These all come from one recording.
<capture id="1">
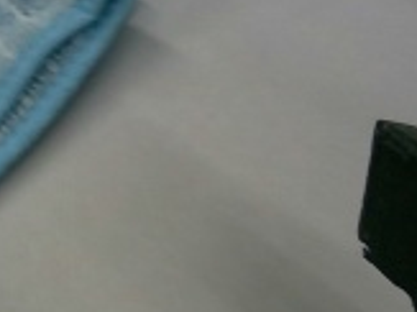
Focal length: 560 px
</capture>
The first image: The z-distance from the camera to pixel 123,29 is 20.2 centimeters.
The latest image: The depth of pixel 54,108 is 17.9 centimeters.
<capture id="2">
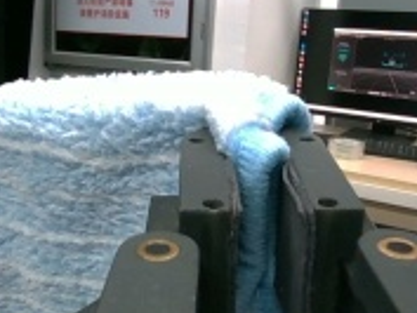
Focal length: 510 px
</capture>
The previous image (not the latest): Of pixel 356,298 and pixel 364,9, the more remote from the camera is pixel 364,9.
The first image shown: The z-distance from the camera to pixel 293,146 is 17.0 centimeters.
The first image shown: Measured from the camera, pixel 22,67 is 18.1 centimeters away.
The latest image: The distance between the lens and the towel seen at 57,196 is 13.7 centimeters.
